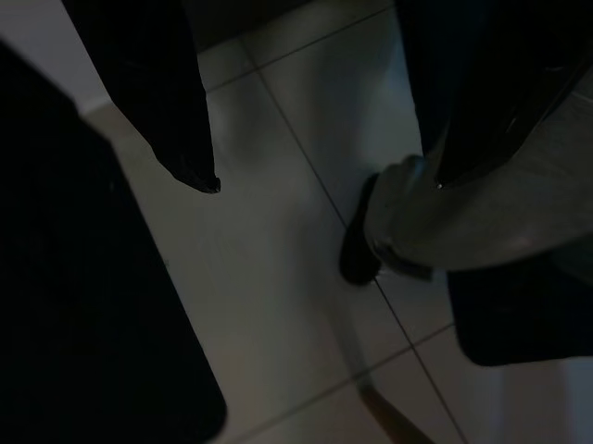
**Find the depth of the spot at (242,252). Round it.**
62 cm

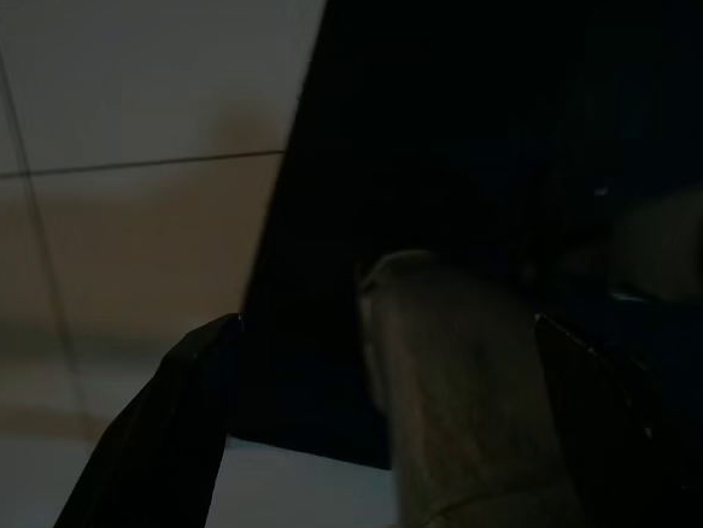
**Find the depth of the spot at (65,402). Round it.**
58 cm

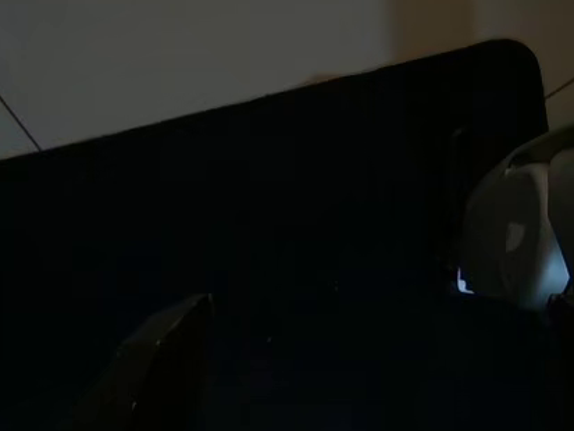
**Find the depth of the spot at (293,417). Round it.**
60 cm

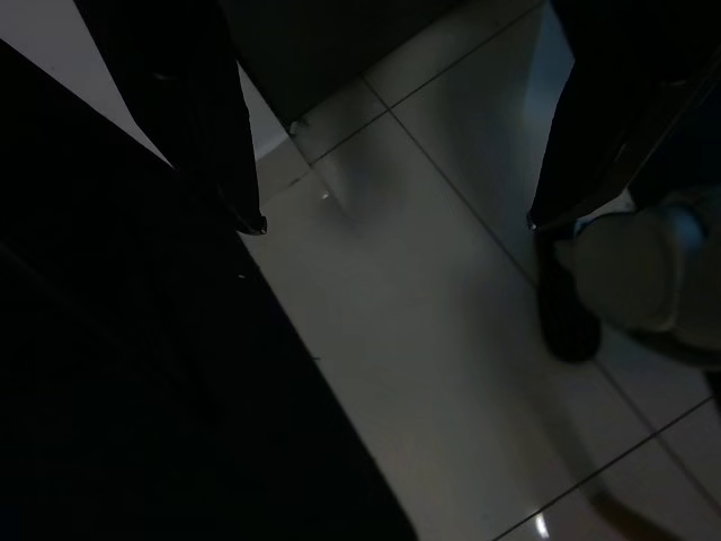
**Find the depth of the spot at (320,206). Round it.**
66 cm

